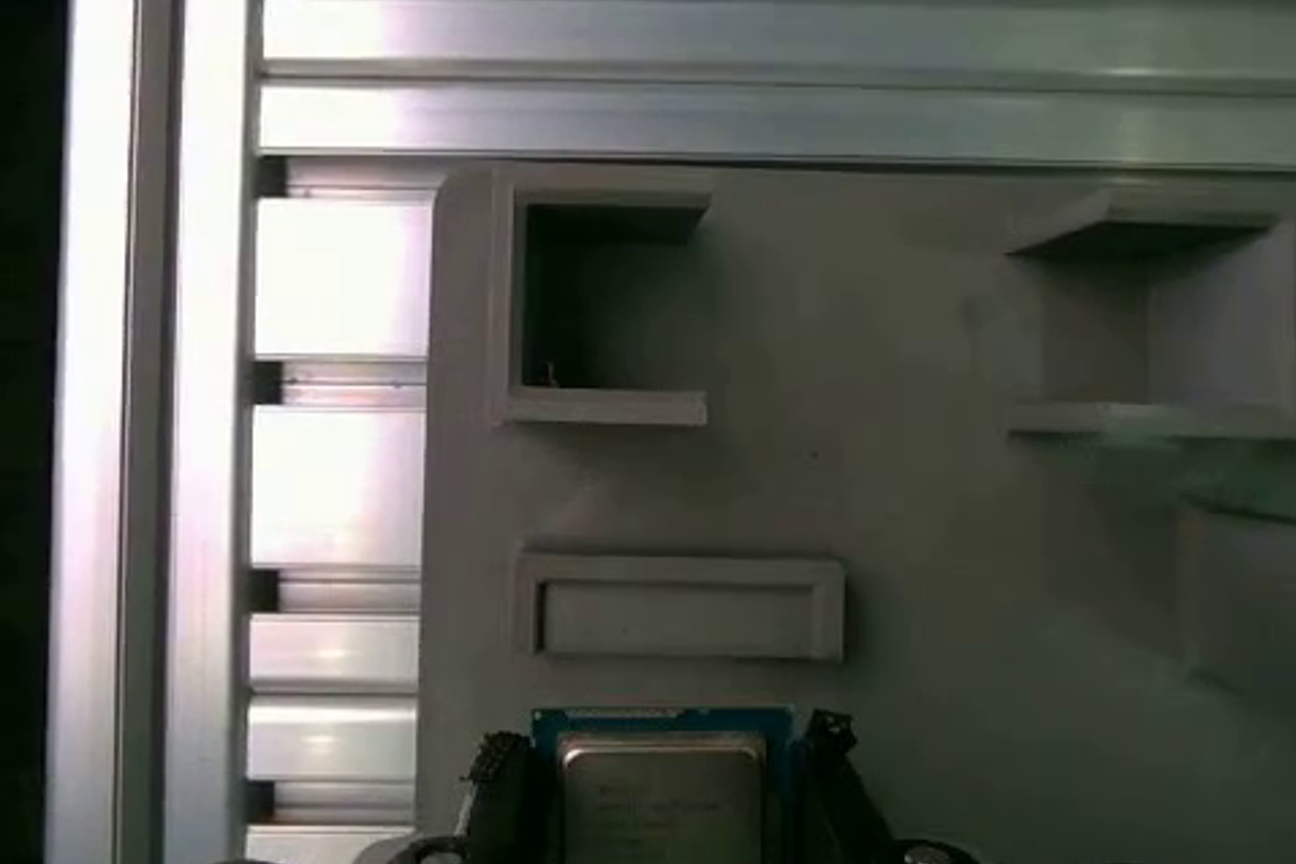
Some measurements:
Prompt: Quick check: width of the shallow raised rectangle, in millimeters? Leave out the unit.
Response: 19

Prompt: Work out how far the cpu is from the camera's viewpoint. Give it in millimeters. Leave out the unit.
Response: 150

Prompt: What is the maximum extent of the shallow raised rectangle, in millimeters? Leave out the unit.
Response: 55

